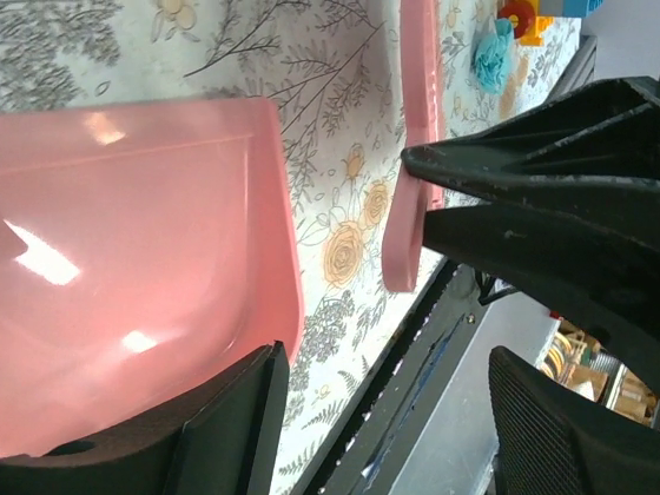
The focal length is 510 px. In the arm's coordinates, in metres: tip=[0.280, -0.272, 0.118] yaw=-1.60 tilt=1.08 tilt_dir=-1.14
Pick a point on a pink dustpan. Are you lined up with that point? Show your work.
Pink dustpan: pixel (96, 264)
Going straight down, the gripper lands at: (155, 272)
Error right in the image ~ -0.021 m
Error up in the image ~ 0.011 m
Image right, in the arm's axes = (cos(yaw), sin(yaw)) = (cos(-1.60), sin(-1.60)) = (-0.029, -1.000)
Image up, in the arm's axes = (-sin(yaw), cos(yaw)) = (1.000, -0.029)
Move = error right * image right + error up * image up = -0.021 * (-0.029, -1.000) + 0.011 * (1.000, -0.029) = (0.012, 0.021) m
Goal = tip + move = (0.280, -0.272) + (0.012, 0.021) = (0.292, -0.251) m
Distance to move = sqrt(0.012**2 + 0.021**2) = 0.024 m
Lined up (within 0.02 m)? 0.024 >= 0.02, so no
